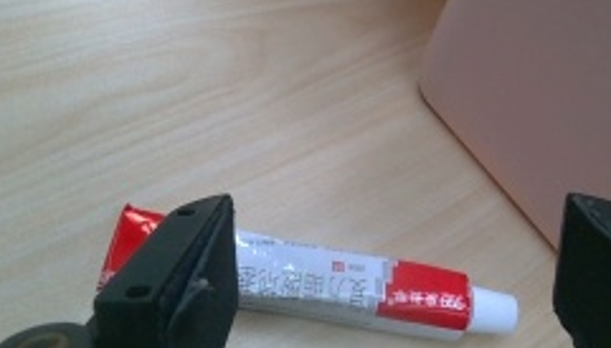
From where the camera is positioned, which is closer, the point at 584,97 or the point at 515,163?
the point at 584,97

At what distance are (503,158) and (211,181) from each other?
112 millimetres

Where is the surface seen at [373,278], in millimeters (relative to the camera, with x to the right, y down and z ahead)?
(21, 32, 168)

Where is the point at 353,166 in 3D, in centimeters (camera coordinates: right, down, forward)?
(1.9, -0.3, 21.2)

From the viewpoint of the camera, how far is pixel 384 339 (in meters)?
0.177

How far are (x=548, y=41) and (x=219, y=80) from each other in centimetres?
12.2

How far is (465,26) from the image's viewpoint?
202 mm

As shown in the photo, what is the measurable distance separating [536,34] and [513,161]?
5.1cm

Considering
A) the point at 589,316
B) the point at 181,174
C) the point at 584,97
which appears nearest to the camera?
the point at 589,316

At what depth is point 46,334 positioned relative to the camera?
7.2 centimetres

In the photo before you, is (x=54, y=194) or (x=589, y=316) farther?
(x=54, y=194)

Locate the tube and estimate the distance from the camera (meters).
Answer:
[315, 288], 0.165 meters

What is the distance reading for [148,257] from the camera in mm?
80

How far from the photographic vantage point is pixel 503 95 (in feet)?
0.657

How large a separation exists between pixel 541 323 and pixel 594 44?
0.322ft

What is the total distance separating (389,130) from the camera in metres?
0.226

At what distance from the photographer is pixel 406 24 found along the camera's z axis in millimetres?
265

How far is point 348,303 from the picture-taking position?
0.165m
